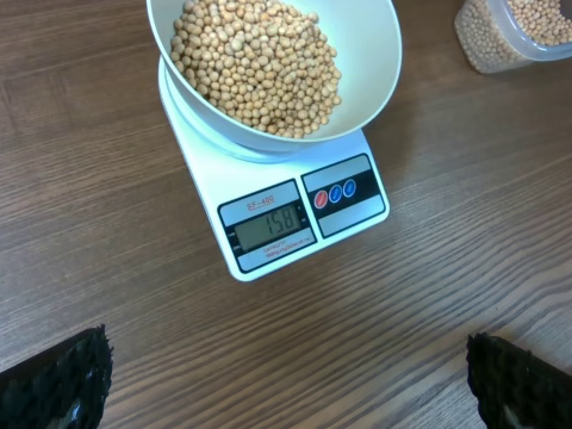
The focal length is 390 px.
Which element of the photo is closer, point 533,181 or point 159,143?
point 159,143

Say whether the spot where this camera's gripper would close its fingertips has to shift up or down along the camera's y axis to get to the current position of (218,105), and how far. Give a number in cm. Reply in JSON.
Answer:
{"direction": "up", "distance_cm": 11.0}

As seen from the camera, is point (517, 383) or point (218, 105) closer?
point (517, 383)

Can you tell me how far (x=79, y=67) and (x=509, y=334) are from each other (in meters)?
0.45

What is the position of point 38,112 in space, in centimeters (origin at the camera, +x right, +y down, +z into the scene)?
(-18.0, -7.4, 28.5)

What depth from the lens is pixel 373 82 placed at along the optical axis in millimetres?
278

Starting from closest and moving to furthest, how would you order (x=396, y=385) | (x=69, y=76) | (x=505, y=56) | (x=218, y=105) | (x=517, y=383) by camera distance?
(x=517, y=383) < (x=218, y=105) < (x=69, y=76) < (x=396, y=385) < (x=505, y=56)

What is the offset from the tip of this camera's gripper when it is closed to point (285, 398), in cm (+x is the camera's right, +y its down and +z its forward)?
(-0.3, 11.0, 20.5)

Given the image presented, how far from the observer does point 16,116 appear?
0.920 feet

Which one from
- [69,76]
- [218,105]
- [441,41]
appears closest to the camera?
[218,105]

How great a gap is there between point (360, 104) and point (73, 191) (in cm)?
21.7

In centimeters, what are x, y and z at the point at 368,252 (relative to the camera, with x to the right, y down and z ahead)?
(7.4, 3.4, 34.4)

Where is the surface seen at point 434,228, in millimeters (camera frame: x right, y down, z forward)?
(144, 13, 370)

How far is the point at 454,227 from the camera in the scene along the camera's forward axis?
37.8 cm

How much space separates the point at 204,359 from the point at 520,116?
423mm

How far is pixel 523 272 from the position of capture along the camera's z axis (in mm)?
394

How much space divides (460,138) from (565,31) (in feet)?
0.62

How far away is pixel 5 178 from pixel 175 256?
0.13 m

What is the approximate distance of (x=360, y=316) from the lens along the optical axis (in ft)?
1.08

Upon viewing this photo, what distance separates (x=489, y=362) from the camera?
0.300ft

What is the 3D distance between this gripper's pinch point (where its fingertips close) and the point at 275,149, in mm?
180

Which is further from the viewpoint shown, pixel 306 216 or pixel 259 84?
pixel 306 216

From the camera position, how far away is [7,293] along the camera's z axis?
10.20 inches

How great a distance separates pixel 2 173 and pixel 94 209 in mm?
63

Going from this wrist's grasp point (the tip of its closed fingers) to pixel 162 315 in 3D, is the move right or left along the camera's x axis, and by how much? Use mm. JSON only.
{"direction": "left", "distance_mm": 92}

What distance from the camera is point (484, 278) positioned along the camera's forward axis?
37.8 centimetres

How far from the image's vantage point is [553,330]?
0.39 metres
